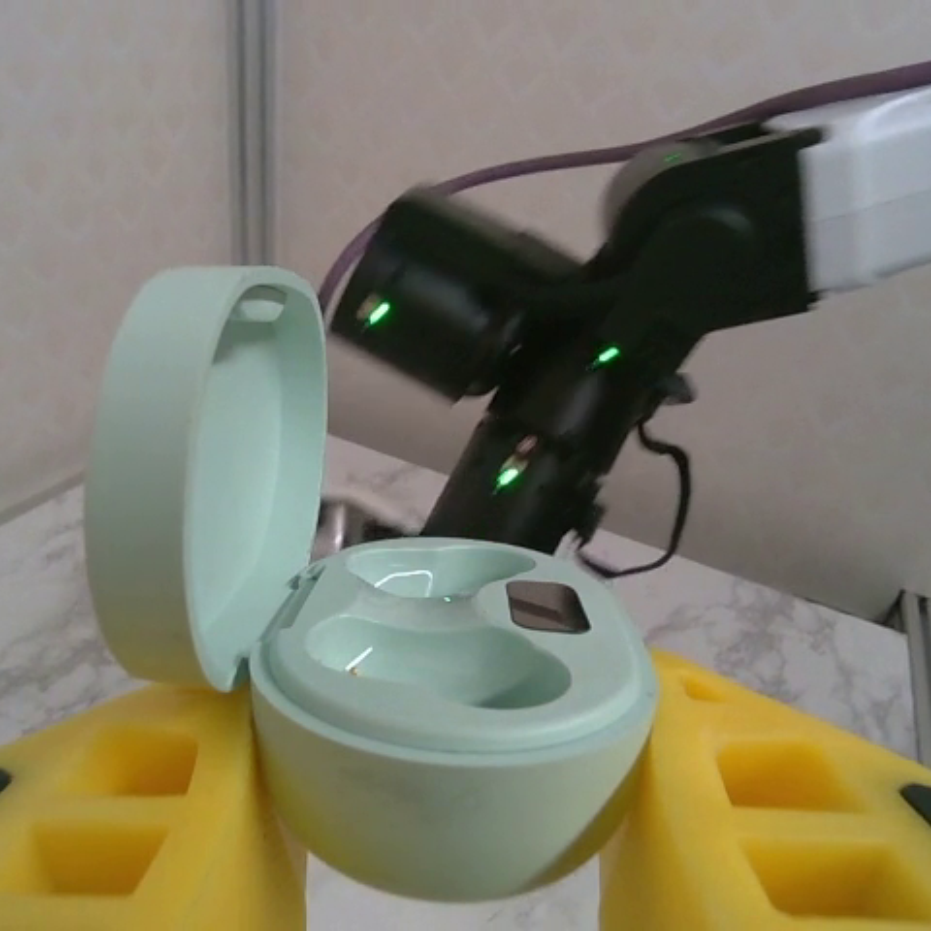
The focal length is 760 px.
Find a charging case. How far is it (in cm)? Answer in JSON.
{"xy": [450, 778], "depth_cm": 5.6}
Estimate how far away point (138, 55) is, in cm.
64.6
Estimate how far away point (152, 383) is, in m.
0.054
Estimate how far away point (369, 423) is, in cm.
88.3
